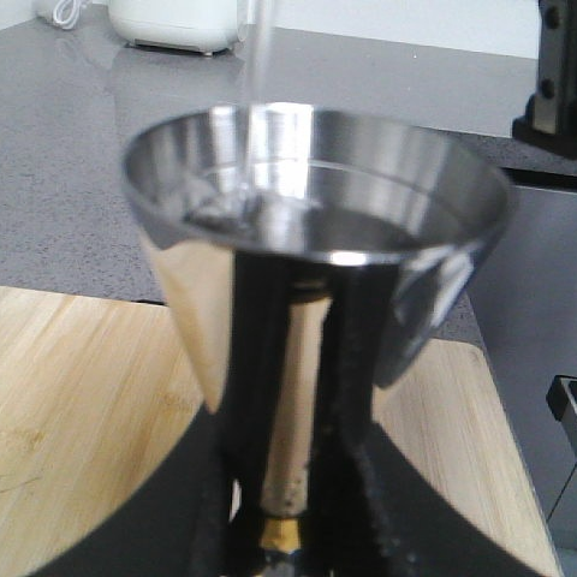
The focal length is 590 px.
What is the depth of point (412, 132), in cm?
11.2
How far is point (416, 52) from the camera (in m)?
1.188
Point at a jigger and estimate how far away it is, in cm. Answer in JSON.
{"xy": [273, 277], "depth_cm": 5.7}
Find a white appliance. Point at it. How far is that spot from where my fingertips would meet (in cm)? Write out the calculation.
Where the fingertips would meet: at (283, 432), depth ≈ 11.6 cm
White appliance: at (206, 27), depth ≈ 90.9 cm
Ahead = object depth - fingertip depth = 90.9 - 11.6 = 79.3 cm
Right of the fingertips ≈ -12.1 cm
Down from the fingertips ≈ -39.5 cm
Total distance = √(ahead² + right² + down²) = √(79.3² + (-12.1)² + (-39.5)²) = 89.4 cm
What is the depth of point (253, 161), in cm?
9.5
